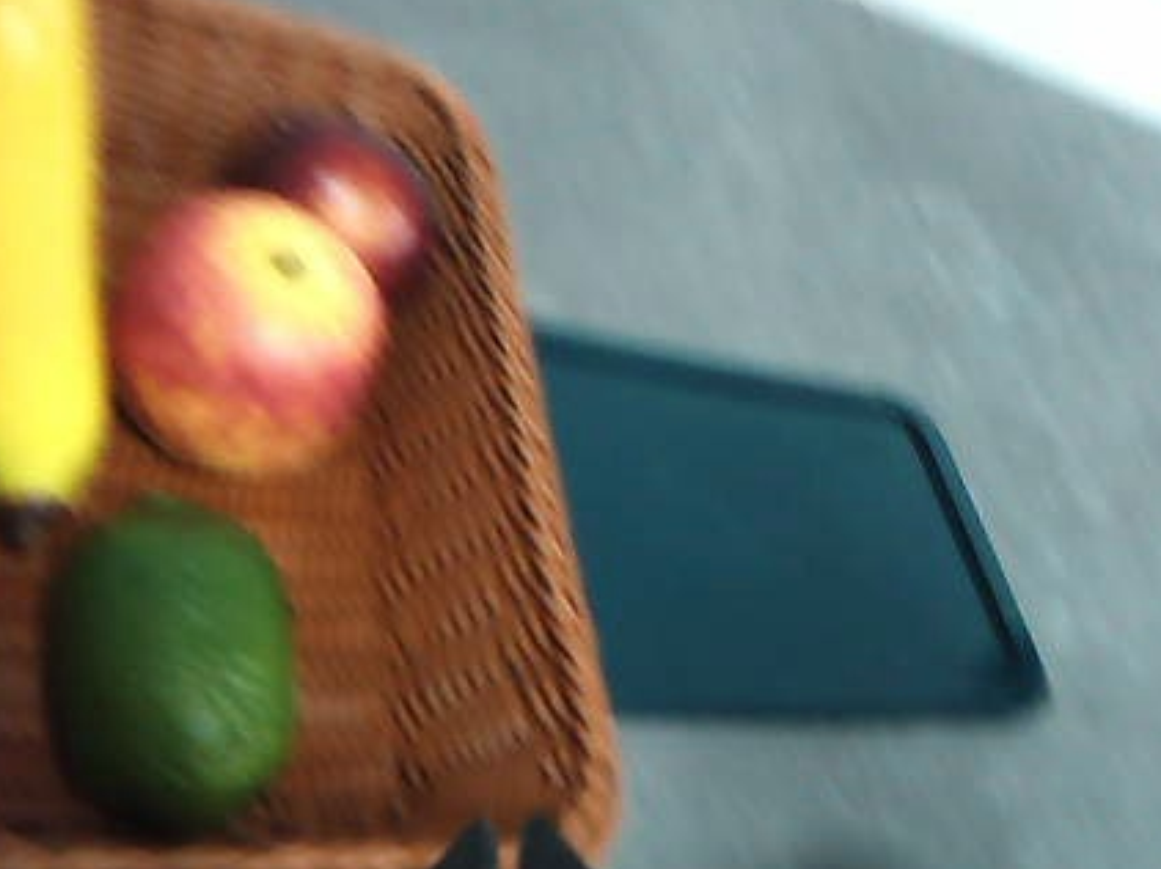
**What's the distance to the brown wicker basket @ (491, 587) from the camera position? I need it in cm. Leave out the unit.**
34.4

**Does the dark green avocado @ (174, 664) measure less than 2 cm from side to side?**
No

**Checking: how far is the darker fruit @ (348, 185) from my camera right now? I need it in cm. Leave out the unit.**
35.8

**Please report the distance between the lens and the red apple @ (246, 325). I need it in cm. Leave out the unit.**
31.5

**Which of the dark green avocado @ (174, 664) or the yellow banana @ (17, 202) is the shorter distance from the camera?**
dark green avocado

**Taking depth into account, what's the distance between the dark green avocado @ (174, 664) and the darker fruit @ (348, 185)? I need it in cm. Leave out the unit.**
15.9

